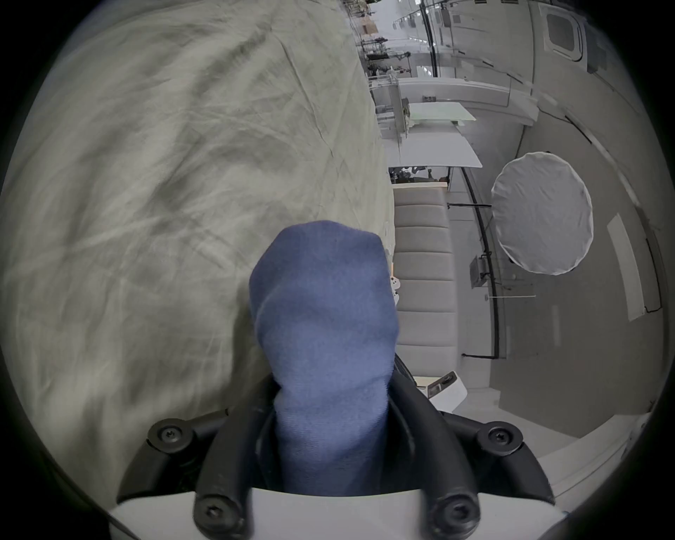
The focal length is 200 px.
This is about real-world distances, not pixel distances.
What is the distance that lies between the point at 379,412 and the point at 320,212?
173 mm

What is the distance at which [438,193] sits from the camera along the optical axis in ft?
3.631

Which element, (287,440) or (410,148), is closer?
(287,440)

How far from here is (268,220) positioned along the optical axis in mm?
117

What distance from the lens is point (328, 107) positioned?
0.200 meters

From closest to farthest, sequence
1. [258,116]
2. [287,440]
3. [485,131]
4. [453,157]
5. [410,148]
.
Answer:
[287,440], [258,116], [453,157], [410,148], [485,131]

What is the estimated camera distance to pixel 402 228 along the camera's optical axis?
3.589 ft

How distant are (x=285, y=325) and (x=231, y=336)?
42 millimetres

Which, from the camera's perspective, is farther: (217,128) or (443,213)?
(443,213)

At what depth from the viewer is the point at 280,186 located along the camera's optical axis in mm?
126

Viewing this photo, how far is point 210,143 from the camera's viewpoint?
0.224 feet

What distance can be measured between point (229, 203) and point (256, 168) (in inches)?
1.22

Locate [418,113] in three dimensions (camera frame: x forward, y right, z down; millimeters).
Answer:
(2845, 1538, -3016)

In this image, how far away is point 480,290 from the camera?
18.452 ft

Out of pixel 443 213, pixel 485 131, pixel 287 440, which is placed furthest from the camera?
pixel 485 131

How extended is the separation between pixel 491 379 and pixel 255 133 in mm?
7825

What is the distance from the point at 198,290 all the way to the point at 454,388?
24.1 cm

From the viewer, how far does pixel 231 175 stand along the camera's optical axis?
8.5 cm

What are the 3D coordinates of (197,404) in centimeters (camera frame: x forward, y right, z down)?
(6.2, -6.3, 6.1)

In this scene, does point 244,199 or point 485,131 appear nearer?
point 244,199

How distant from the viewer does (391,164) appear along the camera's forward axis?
8.433ft

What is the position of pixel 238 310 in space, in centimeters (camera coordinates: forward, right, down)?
(9.4, -5.1, 2.0)

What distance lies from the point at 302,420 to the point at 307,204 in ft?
0.504
